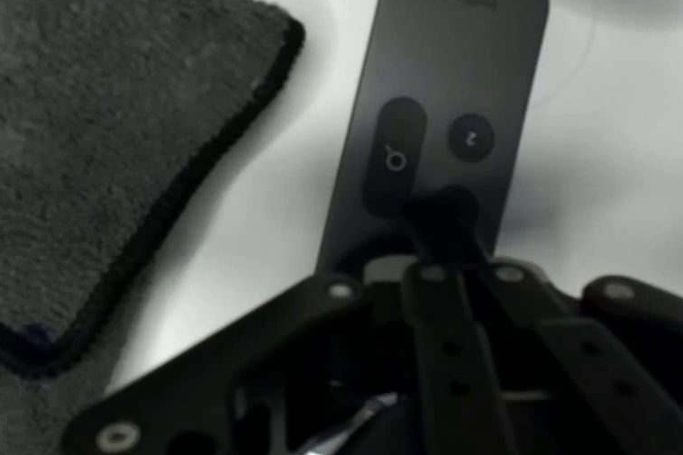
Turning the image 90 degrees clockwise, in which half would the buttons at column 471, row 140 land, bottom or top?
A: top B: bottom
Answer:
B
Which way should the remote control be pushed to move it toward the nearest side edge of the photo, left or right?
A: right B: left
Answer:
A
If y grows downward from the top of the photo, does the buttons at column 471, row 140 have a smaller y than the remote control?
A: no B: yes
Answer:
A
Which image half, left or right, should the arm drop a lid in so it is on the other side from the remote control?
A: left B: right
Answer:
A
